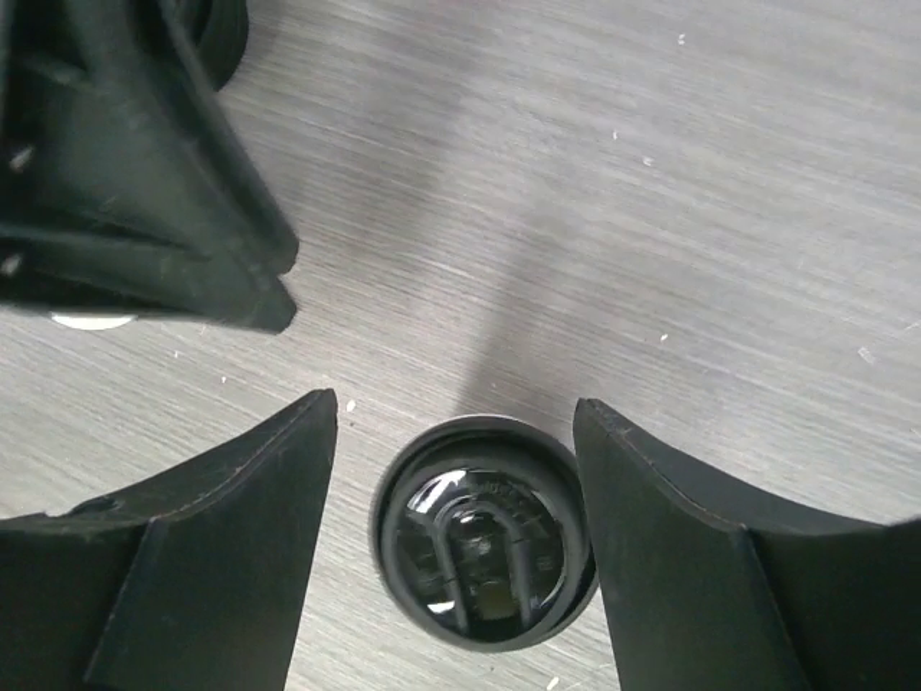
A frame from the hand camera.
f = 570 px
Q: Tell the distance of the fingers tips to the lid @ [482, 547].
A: Approx. 0.074 m.
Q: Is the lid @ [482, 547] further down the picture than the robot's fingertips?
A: Yes.
